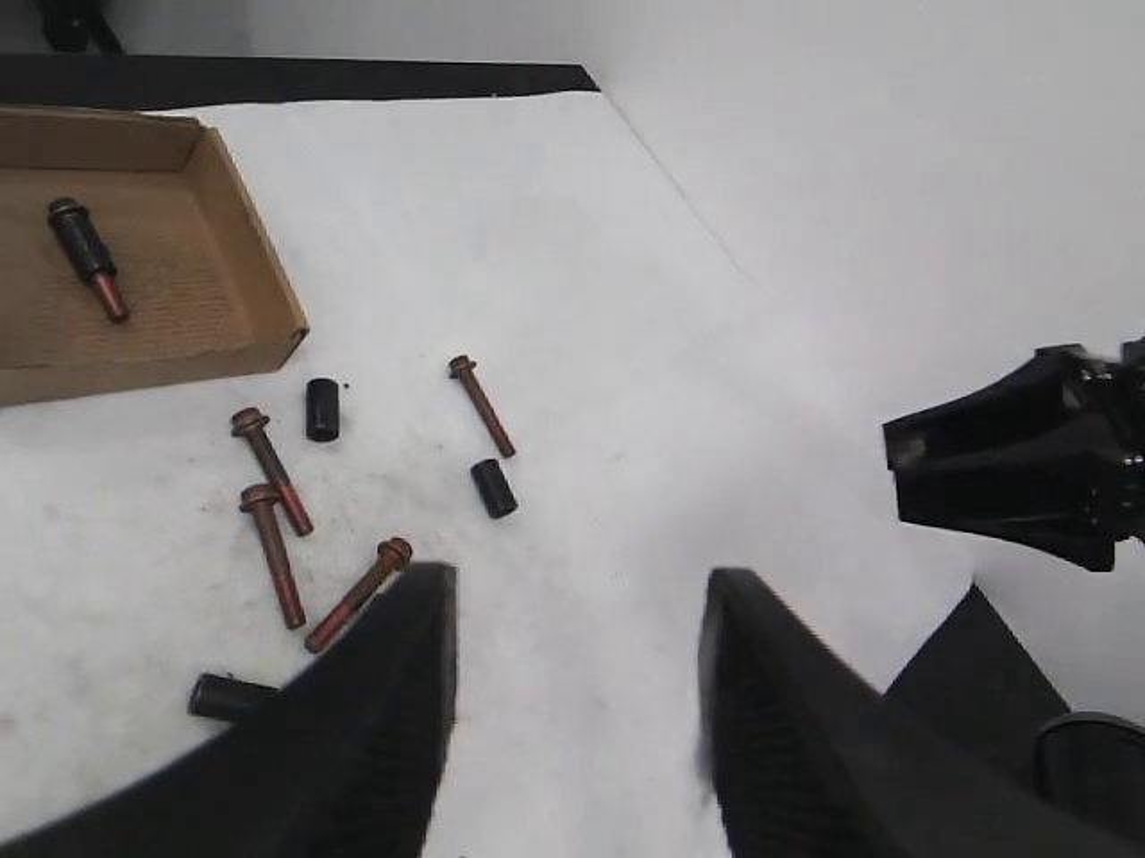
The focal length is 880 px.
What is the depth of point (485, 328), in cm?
62.4
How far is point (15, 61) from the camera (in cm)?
52.6
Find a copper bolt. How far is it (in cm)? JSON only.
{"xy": [396, 553], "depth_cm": 47.0}
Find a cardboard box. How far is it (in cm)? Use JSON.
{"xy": [204, 286], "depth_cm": 51.2}
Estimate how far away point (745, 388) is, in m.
0.75
